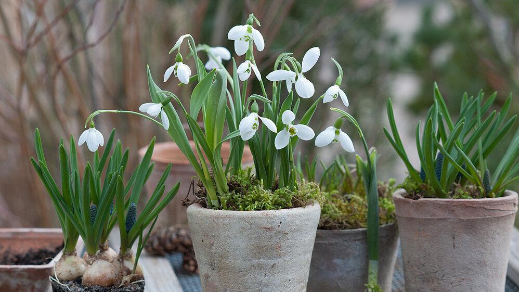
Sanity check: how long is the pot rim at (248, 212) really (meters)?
0.103 m

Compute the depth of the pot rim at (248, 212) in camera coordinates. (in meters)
0.633 m

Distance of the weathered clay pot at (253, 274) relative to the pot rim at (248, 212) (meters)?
0.050 m

